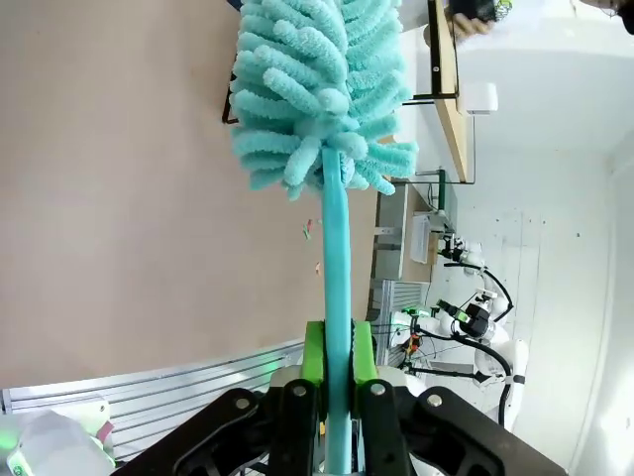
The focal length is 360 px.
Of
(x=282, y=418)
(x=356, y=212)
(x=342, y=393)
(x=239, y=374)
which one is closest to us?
(x=282, y=418)

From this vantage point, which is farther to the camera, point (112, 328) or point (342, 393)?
point (112, 328)

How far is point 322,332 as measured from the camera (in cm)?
13.1

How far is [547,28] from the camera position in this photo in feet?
5.063

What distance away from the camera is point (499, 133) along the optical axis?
3080 mm

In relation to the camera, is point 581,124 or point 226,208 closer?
point 226,208

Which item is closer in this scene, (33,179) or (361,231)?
(33,179)

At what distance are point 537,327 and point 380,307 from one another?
2.108m

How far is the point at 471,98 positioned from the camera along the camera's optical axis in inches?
20.70

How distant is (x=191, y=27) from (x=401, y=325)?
6.750 feet

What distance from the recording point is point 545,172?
10.601 feet

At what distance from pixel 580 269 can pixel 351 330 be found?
3.938m

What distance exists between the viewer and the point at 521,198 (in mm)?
3360

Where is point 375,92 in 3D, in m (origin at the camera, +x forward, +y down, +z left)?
(0.144, -0.065, -0.025)

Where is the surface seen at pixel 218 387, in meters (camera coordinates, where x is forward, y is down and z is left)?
(0.769, 0.336, 0.230)

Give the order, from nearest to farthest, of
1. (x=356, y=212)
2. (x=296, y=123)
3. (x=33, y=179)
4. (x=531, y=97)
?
(x=296, y=123) < (x=33, y=179) < (x=356, y=212) < (x=531, y=97)

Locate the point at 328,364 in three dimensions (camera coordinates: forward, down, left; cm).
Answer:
(12.2, 4.3, -0.4)

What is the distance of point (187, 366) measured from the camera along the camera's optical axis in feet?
2.252

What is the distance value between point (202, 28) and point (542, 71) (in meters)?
2.474

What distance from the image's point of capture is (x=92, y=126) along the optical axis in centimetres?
34.6

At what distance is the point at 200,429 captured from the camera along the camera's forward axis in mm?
83

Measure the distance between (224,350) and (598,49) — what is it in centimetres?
254.9

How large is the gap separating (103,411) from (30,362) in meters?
0.261
